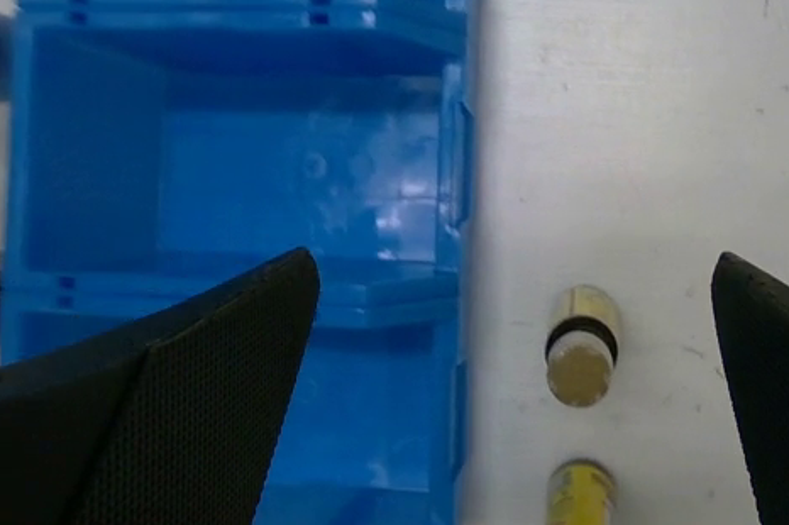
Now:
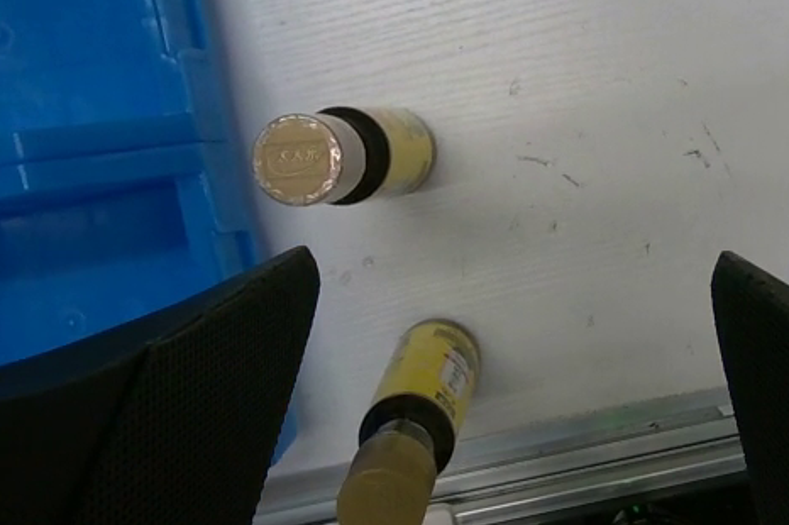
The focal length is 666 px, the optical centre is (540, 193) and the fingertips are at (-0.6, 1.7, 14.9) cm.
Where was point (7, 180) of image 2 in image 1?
[351, 317]
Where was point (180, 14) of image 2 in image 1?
[460, 193]
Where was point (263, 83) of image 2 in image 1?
[497, 244]
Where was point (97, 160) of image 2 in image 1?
[402, 308]
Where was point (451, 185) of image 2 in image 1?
[624, 356]
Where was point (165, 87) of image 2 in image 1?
[441, 247]
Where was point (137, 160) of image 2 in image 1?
[422, 309]
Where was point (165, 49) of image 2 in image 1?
[450, 223]
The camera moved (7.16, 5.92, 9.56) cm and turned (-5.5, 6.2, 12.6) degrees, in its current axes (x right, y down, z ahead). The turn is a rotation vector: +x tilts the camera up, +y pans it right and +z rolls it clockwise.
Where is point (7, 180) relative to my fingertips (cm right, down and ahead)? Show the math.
Match in image 1: (351, 317)
Lens distortion: small
Without the rotation = (351, 317) rotated by (5.5, -6.2, -12.6) degrees = (300, 302)
Shift in x = 300 - 7 = 293 px
Pixels from centre = 300 - 540 = -240 px
Depth = (focal length * move right - pixels from centre * move ahead) / shift = (666 * 7.16 - (-240) * 9.56) / 293 = (4768.56 - (-2294.4)) / 293 = 7062.96 / 293 = 24.1 cm
Right of the camera: about -19.6 cm
Down from the camera: about -0.5 cm
From the fingertips = (right, down, depth) - fingertips = (-19.6, -0.5, 24.1) - (-0.6, 1.7, 14.9) = (-19.0, -2.2, 9.2) cm
Between the fingers? no
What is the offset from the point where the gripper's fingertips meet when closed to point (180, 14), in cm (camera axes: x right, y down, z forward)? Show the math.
Match in image 1: (460, 193)
Lens distortion: small
Without the rotation = (460, 193) rotated by (5.5, -6.2, -12.6) degrees = (381, 155)
Shift in x = 381 - 180 = 201 px
Pixels from centre = 381 - 540 = -159 px
Depth = (focal length * move right - pixels from centre * move ahead) / shift = (666 * 7.16 - (-159) * 9.56) / 201 = (4768.56 - (-1520.04)) / 201 = 6288.6 / 201 = 31.3 cm
Right of the camera: about -17.2 cm
Down from the camera: about -8.5 cm
From the fingertips = (right, down, depth) - fingertips = (-17.2, -8.5, 31.3) - (-0.6, 1.7, 14.9) = (-16.6, -10.2, 16.4) cm
Between the fingers? no
